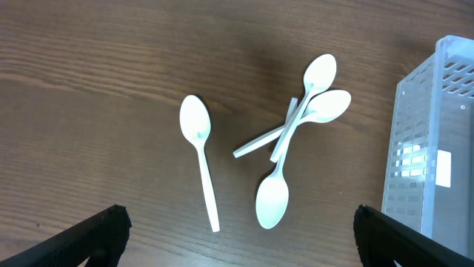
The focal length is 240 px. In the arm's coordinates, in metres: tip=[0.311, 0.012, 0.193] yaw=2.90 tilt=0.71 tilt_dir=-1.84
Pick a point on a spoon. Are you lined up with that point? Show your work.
Spoon: at (195, 121)
Spot straight below the gripper: (233, 204)
Offset right in the picture ≈ -0.050 m
Offset up in the picture ≈ 0.101 m
Picture right, in the arm's axes = (cos(yaw), sin(yaw)) = (cos(2.90), sin(2.90)) = (-0.971, 0.239)
Picture up, in the arm's axes = (-sin(yaw), cos(yaw)) = (-0.239, -0.971)
Move = offset right × picture right + offset up × picture up = -0.050 × (-0.971, 0.239) + 0.101 × (-0.239, -0.971) = (0.024, -0.110) m
New position = tip + move = (0.311, 0.012) + (0.024, -0.110) = (0.335, -0.098) m
Length of the move = √(0.024² + (-0.110)²) = 0.113 m
Lined up (within 0.02 m)? 0.113 ≥ 0.02, so no
